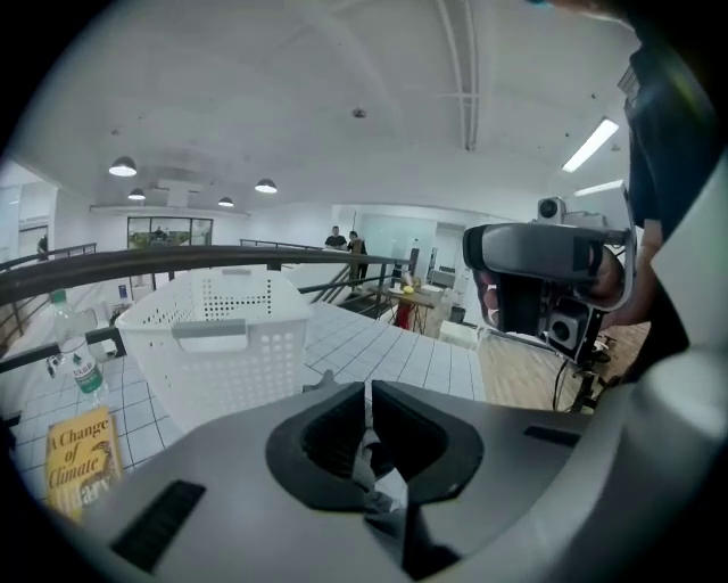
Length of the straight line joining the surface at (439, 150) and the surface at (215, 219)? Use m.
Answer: 7.65
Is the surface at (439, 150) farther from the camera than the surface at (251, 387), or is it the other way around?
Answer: surface at (439, 150)
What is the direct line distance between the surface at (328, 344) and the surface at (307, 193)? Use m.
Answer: 4.81
